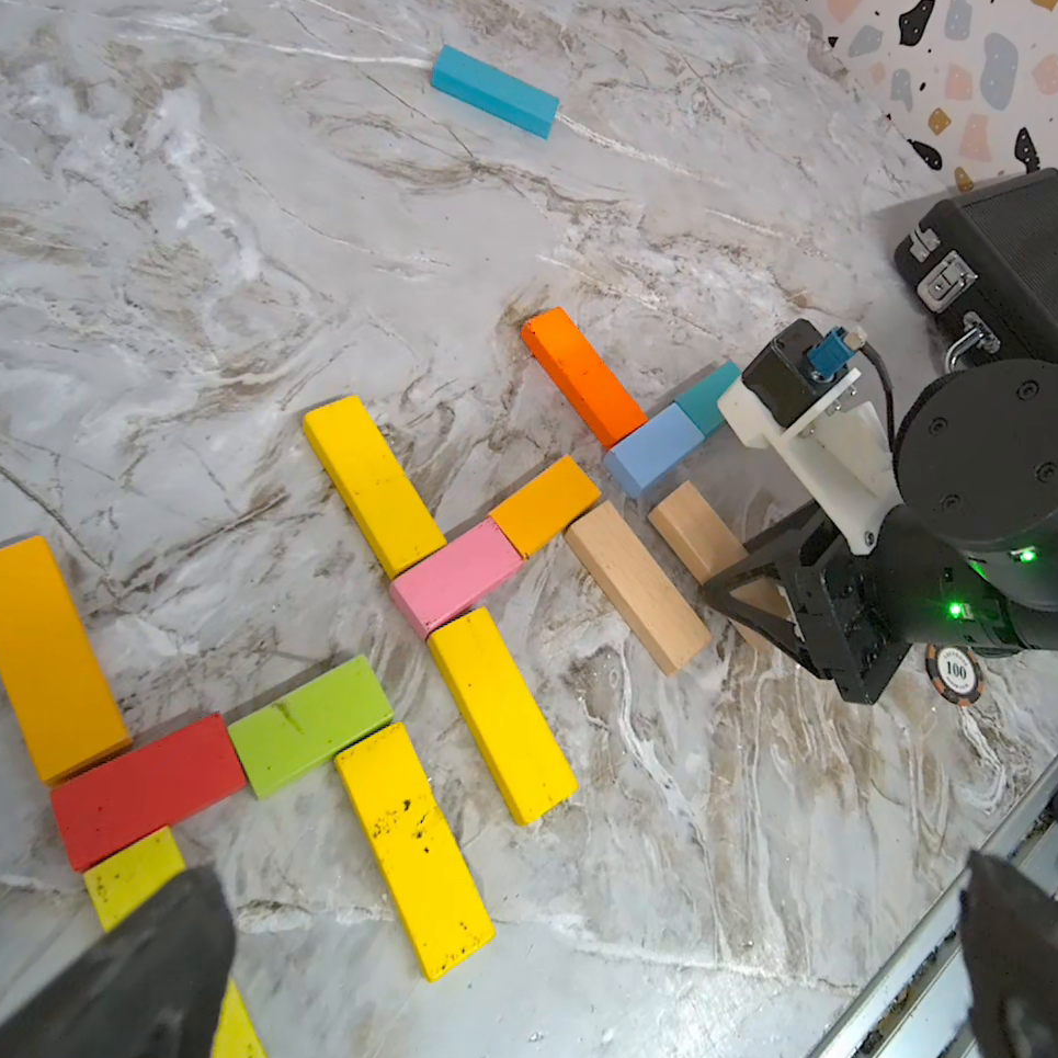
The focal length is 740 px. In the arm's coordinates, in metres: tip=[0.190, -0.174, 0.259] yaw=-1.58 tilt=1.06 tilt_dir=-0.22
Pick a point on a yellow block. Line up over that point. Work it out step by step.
Yellow block: pixel (447, 923)
Going straight down, the gripper lands at: (378, 945)
Error right in the picture: about 0.024 m
Error up in the picture: about 0.007 m
Picture right, in the arm's axes = (cos(yaw), sin(yaw)) = (cos(-1.58), sin(-1.58)) = (-0.009, -1.000)
Picture up, in the arm's axes = (-sin(yaw), cos(yaw)) = (1.000, -0.009)
Move = error right * picture right + error up * picture up = 0.024 * (-0.009, -1.000) + 0.007 * (1.000, -0.009) = (0.007, -0.024) m
Target = tip + move = (0.190, -0.174) + (0.007, -0.024) = (0.197, -0.198) m
Distance to move = sqrt(0.007^2 + (-0.024)^2) = 0.025 m
Already lined up (within 0.02 m)? 0.025 >= 0.02, so no
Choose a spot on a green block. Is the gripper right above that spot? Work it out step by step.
Green block: pixel (294, 736)
Going straight down, the gripper lands at: (378, 945)
Error right in the picture: about -0.046 m
Error up in the picture: about 0.070 m
Picture right, in the arm's axes = (cos(yaw), sin(yaw)) = (cos(-1.58), sin(-1.58)) = (-0.009, -1.000)
Picture up, in the arm's axes = (-sin(yaw), cos(yaw)) = (1.000, -0.009)
Move = error right * picture right + error up * picture up = -0.046 * (-0.009, -1.000) + 0.070 * (1.000, -0.009) = (0.070, 0.045) m
Target = tip + move = (0.190, -0.174) + (0.070, 0.045) = (0.260, -0.129) m
Distance to move = sqrt(0.070^2 + 0.045^2) = 0.083 m
Lined up (within 0.02 m)? 0.083 >= 0.02, so no
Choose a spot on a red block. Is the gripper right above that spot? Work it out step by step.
Red block: pixel (162, 781)
Going straight down, the gripper lands at: (378, 945)
Error right in the picture: about -0.089 m
Error up in the picture: about 0.050 m
Picture right, in the arm's axes = (cos(yaw), sin(yaw)) = (cos(-1.58), sin(-1.58)) = (-0.009, -1.000)
Picture up, in the arm's axes = (-sin(yaw), cos(yaw)) = (1.000, -0.009)
Move = error right * picture right + error up * picture up = -0.089 * (-0.009, -1.000) + 0.050 * (1.000, -0.009) = (0.051, 0.089) m
Target = tip + move = (0.190, -0.174) + (0.051, 0.089) = (0.241, -0.085) m
Distance to move = sqrt(0.051^2 + 0.089^2) = 0.103 m
Lined up (within 0.02 m)? 0.103 >= 0.02, so no
